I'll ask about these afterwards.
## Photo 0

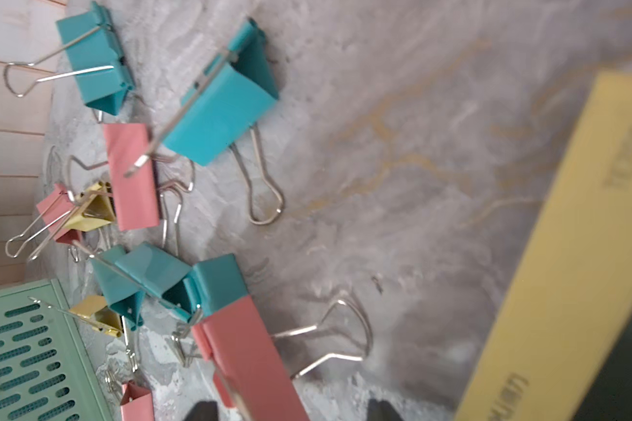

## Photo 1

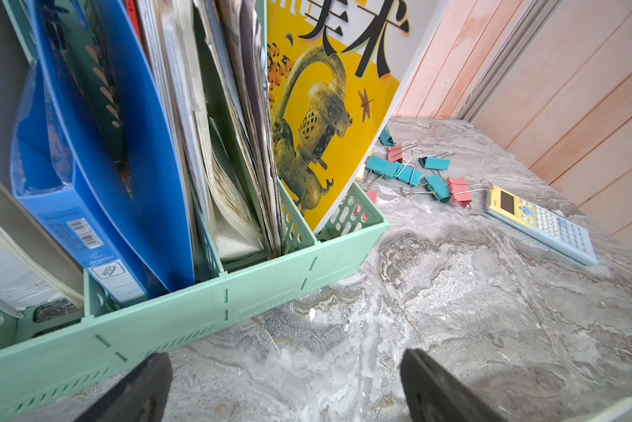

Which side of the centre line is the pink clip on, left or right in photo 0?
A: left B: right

A: left

